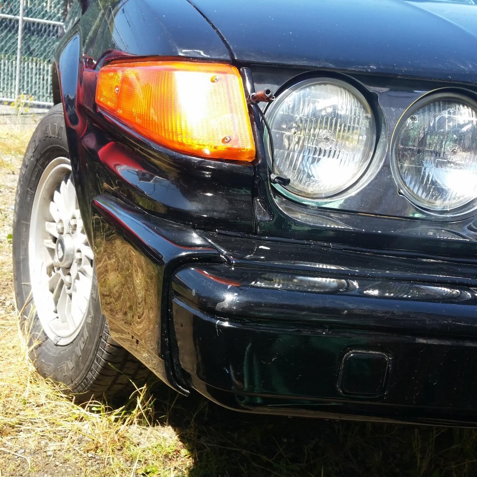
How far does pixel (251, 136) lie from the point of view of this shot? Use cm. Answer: 116.2
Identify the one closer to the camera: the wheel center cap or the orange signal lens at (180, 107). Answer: orange signal lens
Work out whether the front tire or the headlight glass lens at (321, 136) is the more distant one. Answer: front tire
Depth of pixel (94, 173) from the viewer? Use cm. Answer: 129.3
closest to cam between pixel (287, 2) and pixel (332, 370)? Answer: pixel (332, 370)
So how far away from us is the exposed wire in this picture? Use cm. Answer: 116.9
